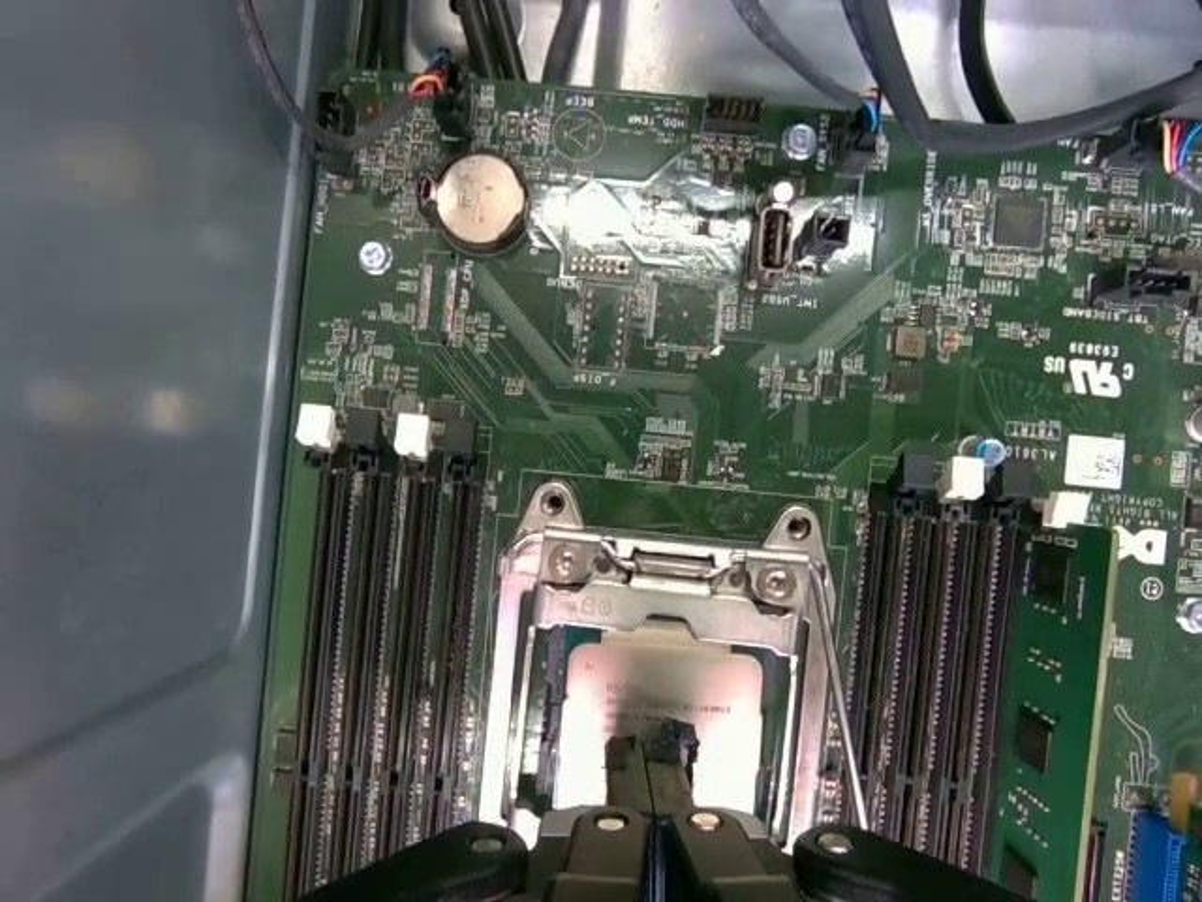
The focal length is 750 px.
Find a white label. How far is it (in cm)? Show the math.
Location: (1092, 459)
Endpoints: (1065, 460), (1121, 464)
Apparent span = sqrt((1121 - 1065)^2 + (464 - 460)^2) = 56 px
Physical span: about 1.3 cm
Depth = focal length * physical span / apparent span = 750 * 1.3 / 56 = 17.4 cm
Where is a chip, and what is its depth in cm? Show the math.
Location: (1020, 217)
Endpoints: (994, 222), (1045, 222)
Apparent span = 1045 - 994 = 51 px
Physical span: about 1.2 cm
Depth = focal length * physical span / apparent span = 750 * 1.2 / 51 = 17.6 cm
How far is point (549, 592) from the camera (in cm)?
16.7
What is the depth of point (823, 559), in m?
0.17
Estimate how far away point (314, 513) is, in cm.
17.1
